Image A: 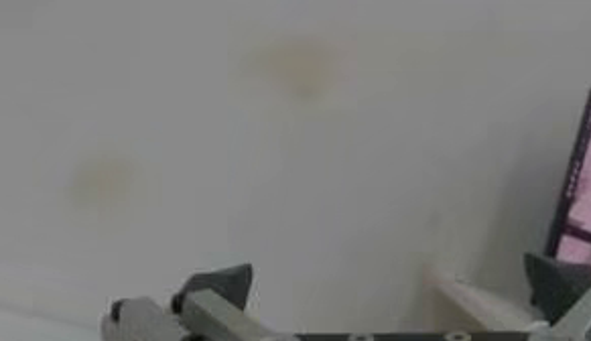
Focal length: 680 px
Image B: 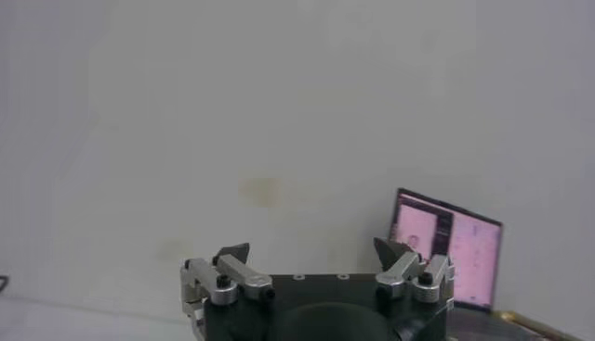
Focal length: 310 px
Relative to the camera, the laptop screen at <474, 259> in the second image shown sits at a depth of 79 cm.
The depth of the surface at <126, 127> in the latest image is 65 cm.
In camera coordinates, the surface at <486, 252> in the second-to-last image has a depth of 82 cm.
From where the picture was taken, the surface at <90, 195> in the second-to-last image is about 72 cm away.
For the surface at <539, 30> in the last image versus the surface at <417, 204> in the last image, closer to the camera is the surface at <417, 204> in the last image.
